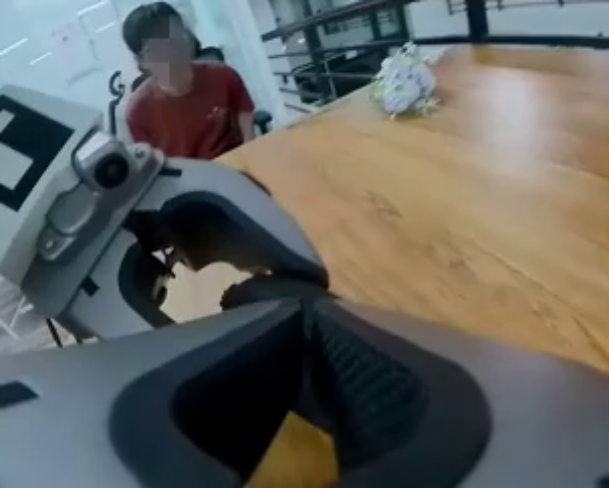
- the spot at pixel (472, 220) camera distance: 266mm.
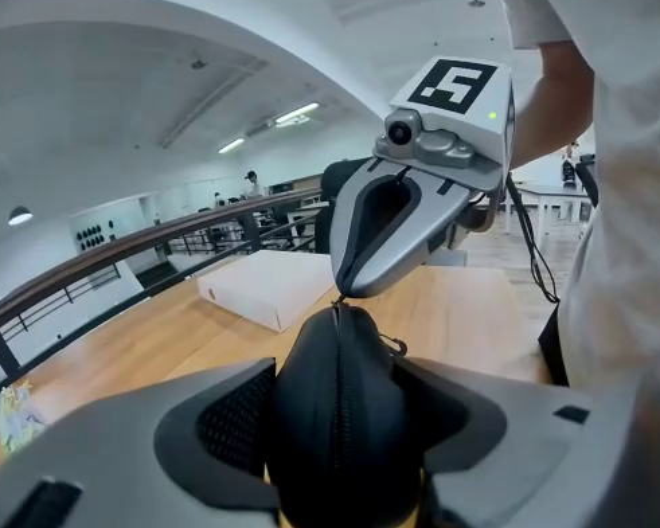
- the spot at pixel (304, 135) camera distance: 4475mm.
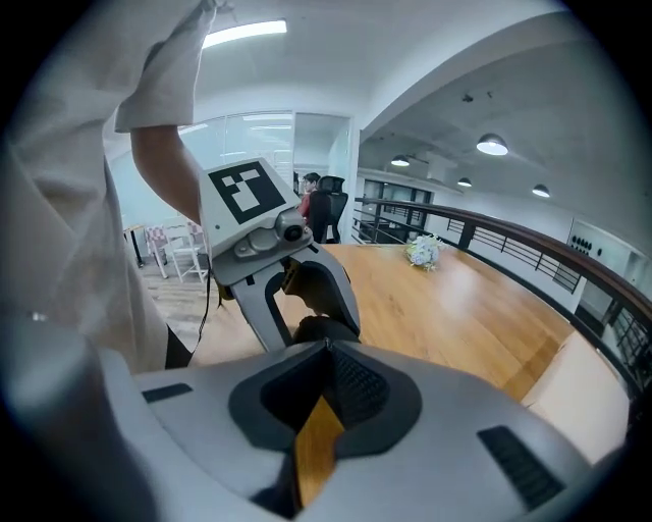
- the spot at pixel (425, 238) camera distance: 465mm.
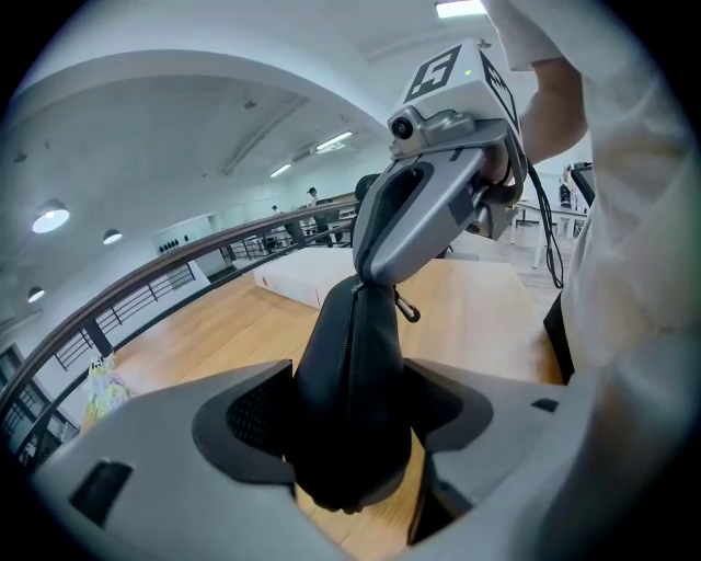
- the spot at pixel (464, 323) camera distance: 228mm.
